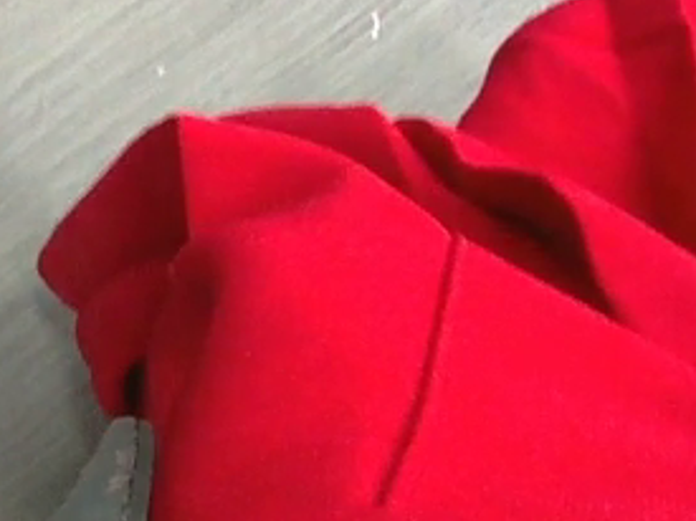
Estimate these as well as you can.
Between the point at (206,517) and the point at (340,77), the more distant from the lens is the point at (340,77).
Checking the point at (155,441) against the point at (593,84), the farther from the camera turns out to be the point at (593,84).
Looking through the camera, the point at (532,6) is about 0.537 metres away.
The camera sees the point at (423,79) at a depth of 0.513 metres.
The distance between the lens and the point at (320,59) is 0.503 metres.
